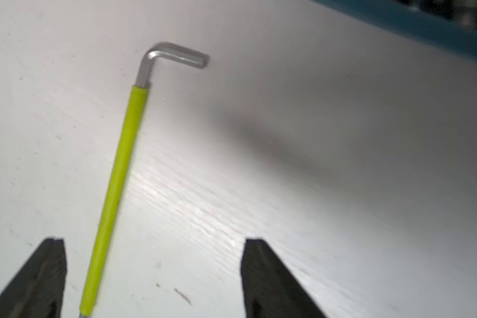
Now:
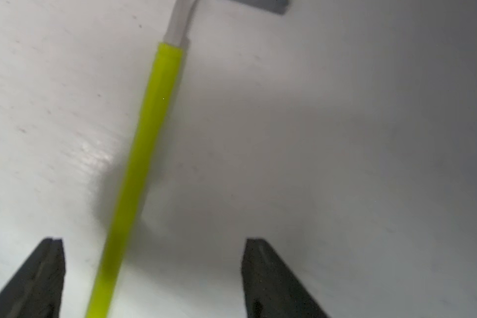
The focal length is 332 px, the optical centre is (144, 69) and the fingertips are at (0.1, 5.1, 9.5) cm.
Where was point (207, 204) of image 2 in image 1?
[166, 185]
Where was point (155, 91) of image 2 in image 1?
[131, 114]
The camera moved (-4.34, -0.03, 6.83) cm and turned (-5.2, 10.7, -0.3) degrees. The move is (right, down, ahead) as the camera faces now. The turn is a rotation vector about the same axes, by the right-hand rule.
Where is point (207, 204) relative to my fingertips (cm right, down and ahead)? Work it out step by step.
In image 1: (166, 185)
Lens distortion: small
Corrected for the turn = (166, 185) rotated by (5.2, -10.7, 0.3) degrees = (103, 153)
Shift in x = 103 − 207 = -104 px
Pixels from centre = 103 − 144 = -41 px
Depth = (focal length × move right − pixels from centre × move ahead) / shift = (332 × (-4.34) − (-41) × 6.83) / (-104) = (-1440.88 − (-280.03)) / (-104) = -1160.85 / (-104) = 11.2 cm
Right of the camera ≈ 2.2 cm
Down from the camera ≈ 4.3 cm
From the fingertips = (right, down, depth) − fingertips = (2.2, 4.3, 11.2) − (0.1, 5.1, 9.5) = (2.1, -0.8, 1.7) cm
Would the fingertips close on that exact spot? no
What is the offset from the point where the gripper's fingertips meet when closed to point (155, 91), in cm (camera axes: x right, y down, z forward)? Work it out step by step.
In image 1: (131, 114)
Lens distortion: small
Corrected for the turn = (131, 114) rotated by (5.2, -10.7, 0.3) degrees = (68, 84)
Shift in x = 68 − 155 = -87 px
Pixels from centre = 68 − 144 = -76 px
Depth = (focal length × move right − pixels from centre × move ahead) / shift = (332 × (-4.34) − (-76) × 6.83) / (-87) = (-1440.88 − (-519.08)) / (-87) = -921.8 / (-87) = 10.6 cm
Right of the camera = (x − centre x) × depth / focal length = (155 − 144) × 10.6 / 332 = 0.4 cm
Down from the camera = (y − centre y) × depth / focal length = (91 − 69) × 10.6 / 332 = 0.7 cm
From the fingertips = (right, down, depth) − fingertips = (0.4, 0.7, 10.6) − (0.1, 5.1, 9.5) = (0.3, -4.4, 1.1) cm
Would the fingertips close on that exact spot? no
